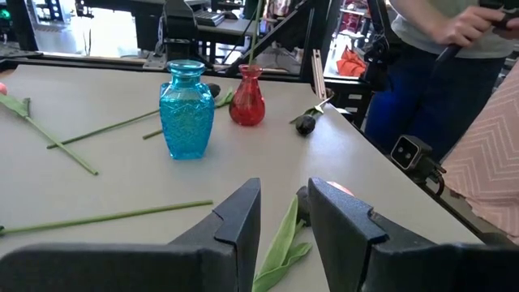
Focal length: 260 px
Question: What up/down adjustment of the end effector, in its own frame, centers it on the leaf? Use m. Positive means down.
Answer: +0.111

Question: Please estimate how far the leaf lies ahead of the gripper tips along its pointing axis. Use m.
Answer: 0.105

